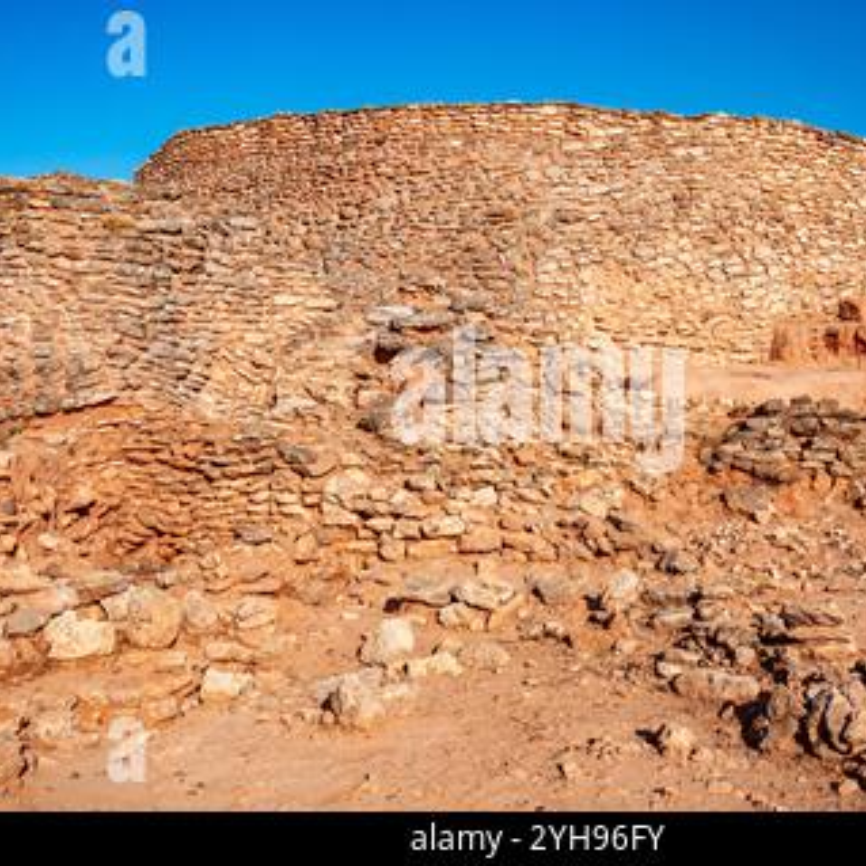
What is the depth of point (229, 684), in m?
5.086
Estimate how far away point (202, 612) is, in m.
5.785
